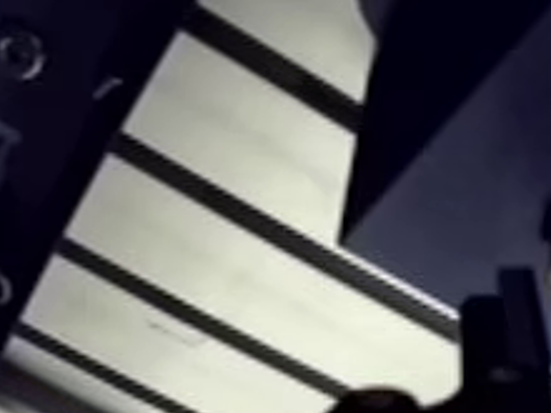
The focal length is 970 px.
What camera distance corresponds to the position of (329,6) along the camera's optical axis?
246mm

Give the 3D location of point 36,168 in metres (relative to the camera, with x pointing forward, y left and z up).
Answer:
(0.288, 0.073, 0.011)

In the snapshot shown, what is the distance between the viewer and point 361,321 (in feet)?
1.033

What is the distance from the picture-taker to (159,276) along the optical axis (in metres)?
0.316

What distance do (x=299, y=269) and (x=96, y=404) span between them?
11.6 cm

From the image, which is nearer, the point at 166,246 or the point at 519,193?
the point at 519,193

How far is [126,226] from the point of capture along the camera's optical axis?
306 millimetres

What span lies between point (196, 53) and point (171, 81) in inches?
0.48

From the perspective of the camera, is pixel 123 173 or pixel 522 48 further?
pixel 123 173

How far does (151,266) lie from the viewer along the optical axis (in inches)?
12.38

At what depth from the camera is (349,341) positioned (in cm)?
32.2

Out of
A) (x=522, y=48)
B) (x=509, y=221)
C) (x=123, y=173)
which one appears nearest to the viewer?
(x=522, y=48)

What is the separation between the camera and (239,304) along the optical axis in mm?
319

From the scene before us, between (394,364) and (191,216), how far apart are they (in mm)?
88

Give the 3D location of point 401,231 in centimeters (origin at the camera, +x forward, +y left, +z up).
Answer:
(19.7, -2.6, -0.5)

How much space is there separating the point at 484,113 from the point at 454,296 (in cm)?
4.7

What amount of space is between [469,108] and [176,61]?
0.110 meters

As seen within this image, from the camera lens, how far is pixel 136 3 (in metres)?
0.248

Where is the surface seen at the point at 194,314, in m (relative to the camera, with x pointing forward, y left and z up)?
(0.331, 0.028, -0.037)

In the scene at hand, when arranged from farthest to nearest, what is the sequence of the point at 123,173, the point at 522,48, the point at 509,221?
the point at 123,173, the point at 509,221, the point at 522,48

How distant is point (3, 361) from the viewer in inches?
14.21

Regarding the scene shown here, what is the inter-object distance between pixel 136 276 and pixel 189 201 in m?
0.046
